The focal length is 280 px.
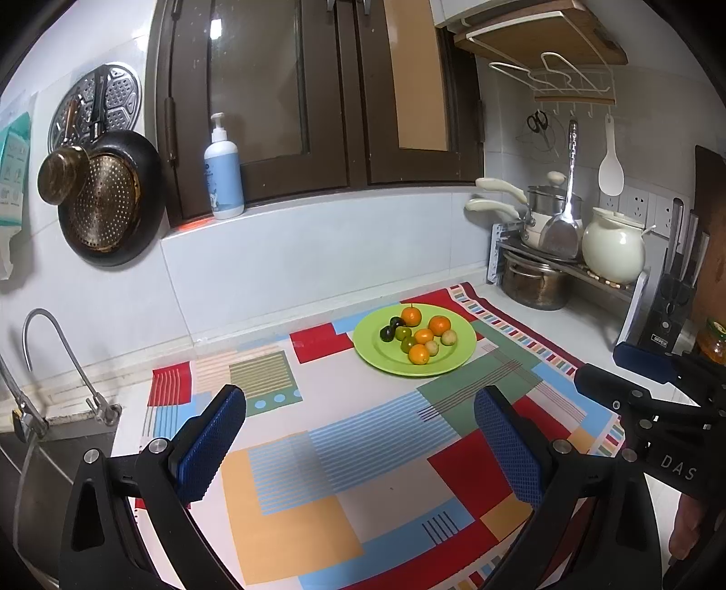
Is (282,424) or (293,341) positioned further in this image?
(293,341)

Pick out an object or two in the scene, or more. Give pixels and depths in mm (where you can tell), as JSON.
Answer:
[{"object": "pan", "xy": [107, 204]}, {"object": "tap", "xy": [97, 401]}, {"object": "green plate", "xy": [458, 359], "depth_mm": 421}, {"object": "soap bottle", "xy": [223, 175], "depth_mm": 375}, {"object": "colourful patchwork mat", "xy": [363, 445], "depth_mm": 315}]

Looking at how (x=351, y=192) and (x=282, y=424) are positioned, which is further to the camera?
(x=351, y=192)

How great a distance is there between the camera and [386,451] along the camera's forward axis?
304mm

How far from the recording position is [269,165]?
0.454 meters

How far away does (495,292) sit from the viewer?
65.2 centimetres

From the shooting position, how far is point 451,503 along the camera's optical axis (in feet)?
0.756

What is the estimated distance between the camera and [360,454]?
0.994 feet

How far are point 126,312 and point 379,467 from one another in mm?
490

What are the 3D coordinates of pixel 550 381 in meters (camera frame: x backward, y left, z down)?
(-0.362, -0.309, 0.119)

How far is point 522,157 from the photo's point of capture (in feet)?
1.907

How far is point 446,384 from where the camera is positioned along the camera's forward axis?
396 mm

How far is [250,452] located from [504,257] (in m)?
0.646

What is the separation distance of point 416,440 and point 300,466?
0.145 meters

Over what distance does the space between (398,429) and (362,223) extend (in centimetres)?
36.4

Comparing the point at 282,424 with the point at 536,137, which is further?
the point at 536,137

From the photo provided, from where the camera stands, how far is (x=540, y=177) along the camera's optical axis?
566 mm

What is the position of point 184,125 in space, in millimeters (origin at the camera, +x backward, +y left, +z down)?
(-346, 314, -327)
